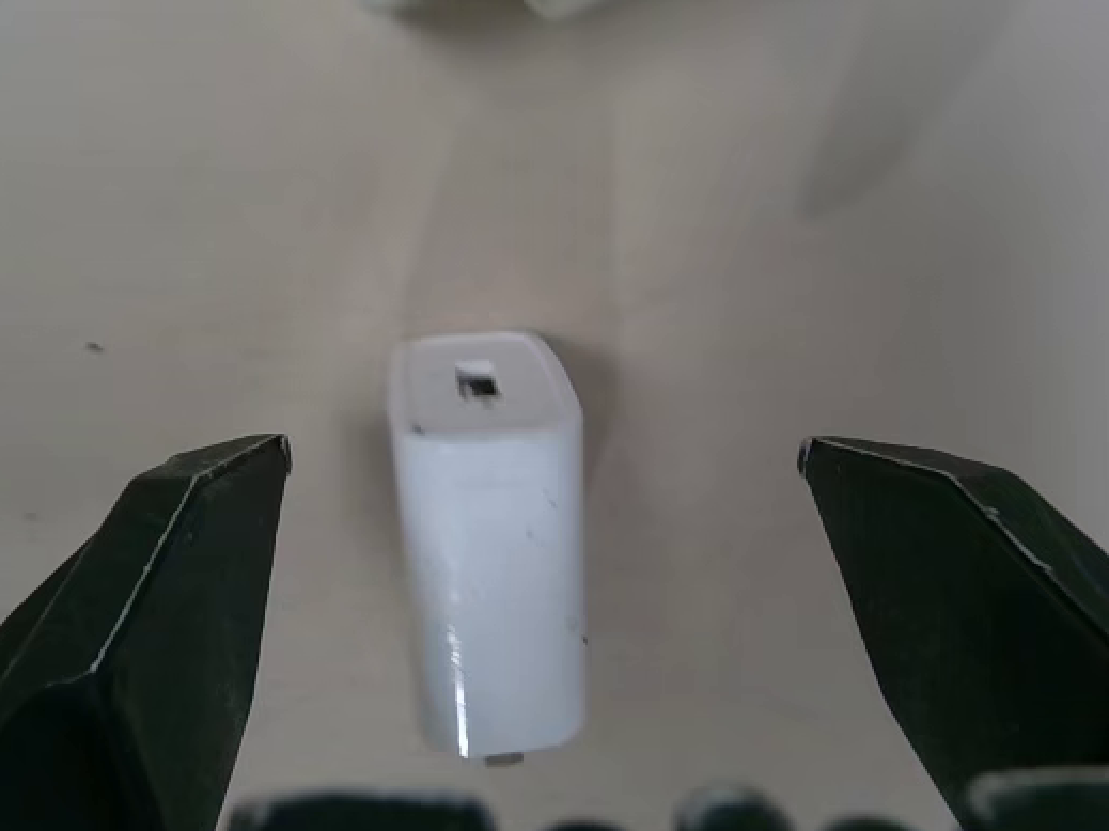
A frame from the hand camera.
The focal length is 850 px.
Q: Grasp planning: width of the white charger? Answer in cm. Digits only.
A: 2.4
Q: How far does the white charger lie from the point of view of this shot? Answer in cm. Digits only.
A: 10.8
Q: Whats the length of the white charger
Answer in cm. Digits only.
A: 6.1
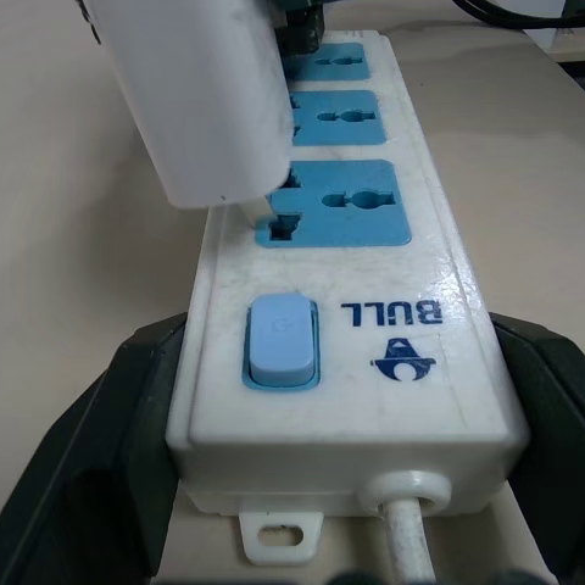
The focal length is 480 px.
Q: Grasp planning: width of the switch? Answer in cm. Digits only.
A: 1.2
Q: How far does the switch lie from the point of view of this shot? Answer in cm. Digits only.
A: 8.1
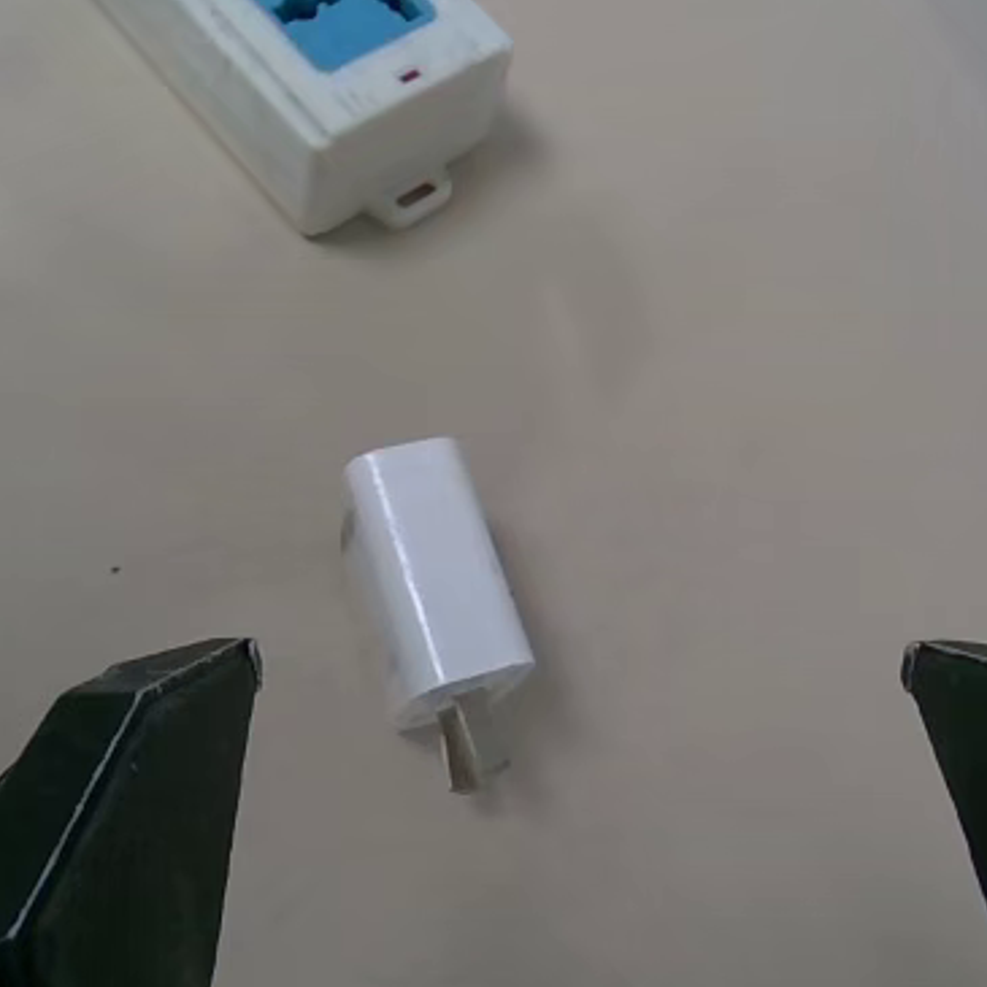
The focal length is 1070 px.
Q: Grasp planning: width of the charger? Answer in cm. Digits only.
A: 2.8
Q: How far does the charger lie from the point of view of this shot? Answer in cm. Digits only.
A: 19.5
